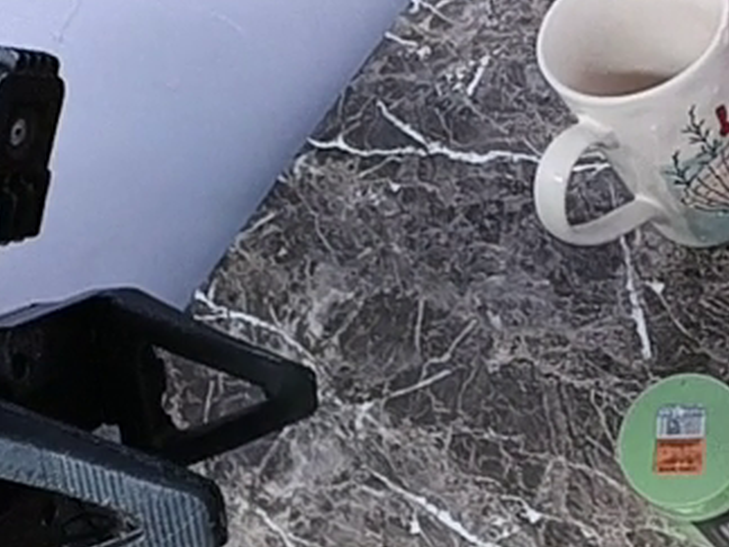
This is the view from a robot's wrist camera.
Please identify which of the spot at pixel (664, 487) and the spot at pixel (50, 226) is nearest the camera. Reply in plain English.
In the comparison between the spot at pixel (664, 487) and the spot at pixel (50, 226), the closer to the camera is the spot at pixel (664, 487).

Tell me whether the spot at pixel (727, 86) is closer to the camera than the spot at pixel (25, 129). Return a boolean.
False

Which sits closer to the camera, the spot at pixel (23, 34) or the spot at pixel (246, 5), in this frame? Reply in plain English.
The nearer to the camera, of the spot at pixel (23, 34) and the spot at pixel (246, 5), is the spot at pixel (23, 34).

